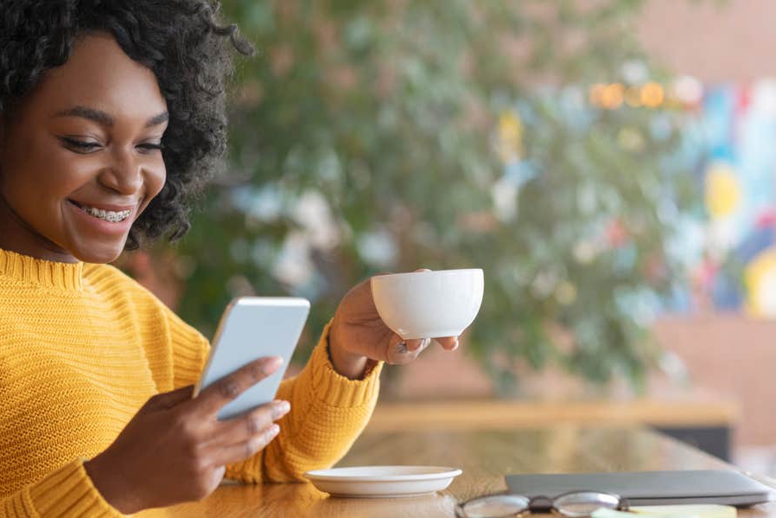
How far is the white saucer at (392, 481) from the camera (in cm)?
216.4
